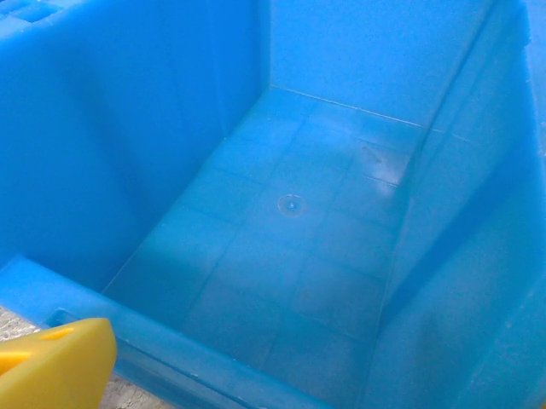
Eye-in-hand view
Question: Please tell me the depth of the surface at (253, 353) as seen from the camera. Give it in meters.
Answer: 0.15 m

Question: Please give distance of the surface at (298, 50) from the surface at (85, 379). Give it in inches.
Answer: 9 in

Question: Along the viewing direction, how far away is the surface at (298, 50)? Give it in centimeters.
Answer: 24 cm

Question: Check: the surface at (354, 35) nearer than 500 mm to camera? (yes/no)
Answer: yes

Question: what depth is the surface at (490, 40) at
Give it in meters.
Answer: 0.15 m

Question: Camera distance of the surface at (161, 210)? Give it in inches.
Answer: 7 in

